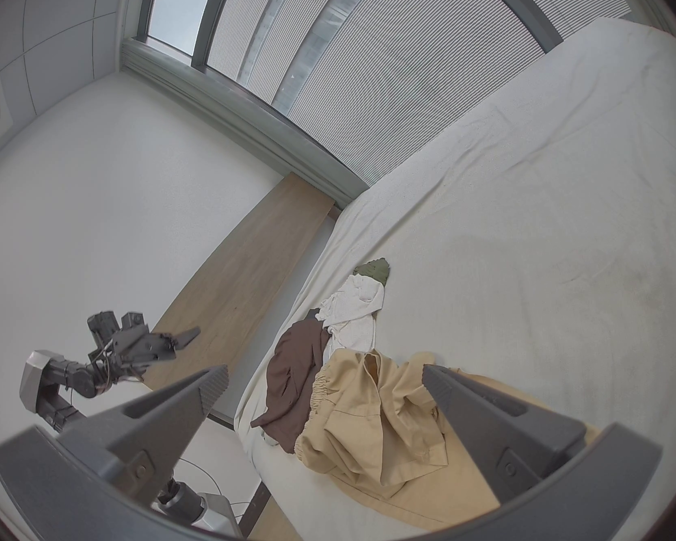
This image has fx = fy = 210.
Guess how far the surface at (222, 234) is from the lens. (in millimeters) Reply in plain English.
Relative to the camera, the surface at (222, 234) sits at a depth of 1046 millimeters.
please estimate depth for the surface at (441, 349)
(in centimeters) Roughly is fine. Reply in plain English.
The range from the camera to the surface at (441, 349) is 30 centimeters.
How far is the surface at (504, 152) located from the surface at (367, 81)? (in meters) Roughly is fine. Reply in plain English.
As the crow flies, the surface at (504, 152) to the surface at (367, 81) is 0.92 meters.
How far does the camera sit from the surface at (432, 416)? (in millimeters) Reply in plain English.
The surface at (432, 416) lies at roughly 214 millimeters from the camera.
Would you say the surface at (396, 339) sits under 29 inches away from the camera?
Yes
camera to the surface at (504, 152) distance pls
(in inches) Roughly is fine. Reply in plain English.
The range from the camera to the surface at (504, 152) is 16 inches.
